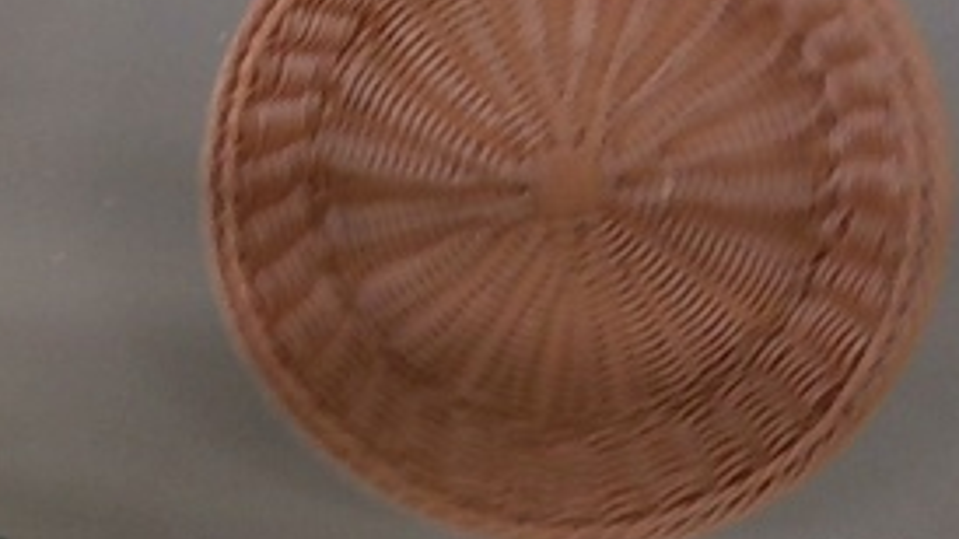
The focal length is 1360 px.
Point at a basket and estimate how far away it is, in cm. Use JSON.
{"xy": [582, 173], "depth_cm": 57.6}
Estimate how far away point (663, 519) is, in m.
0.555
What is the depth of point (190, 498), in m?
0.622
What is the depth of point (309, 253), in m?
0.578
